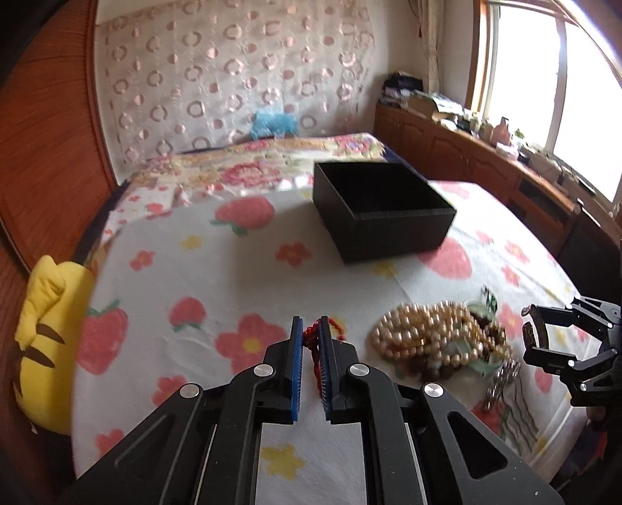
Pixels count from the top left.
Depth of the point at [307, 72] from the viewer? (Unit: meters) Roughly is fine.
1.50m
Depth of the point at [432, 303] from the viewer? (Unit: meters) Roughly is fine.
0.20m
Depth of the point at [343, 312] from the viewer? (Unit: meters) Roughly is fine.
0.20m
